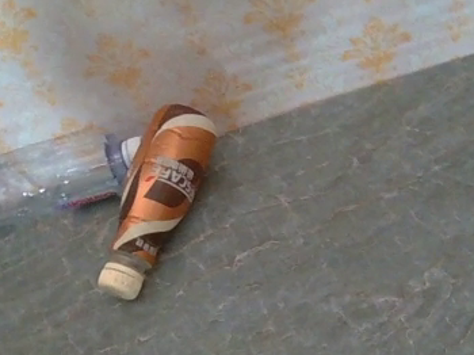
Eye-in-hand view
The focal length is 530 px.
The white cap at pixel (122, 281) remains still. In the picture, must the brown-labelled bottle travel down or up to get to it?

down

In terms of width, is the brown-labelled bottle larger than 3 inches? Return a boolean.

false

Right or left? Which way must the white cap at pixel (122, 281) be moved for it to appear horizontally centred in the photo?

right

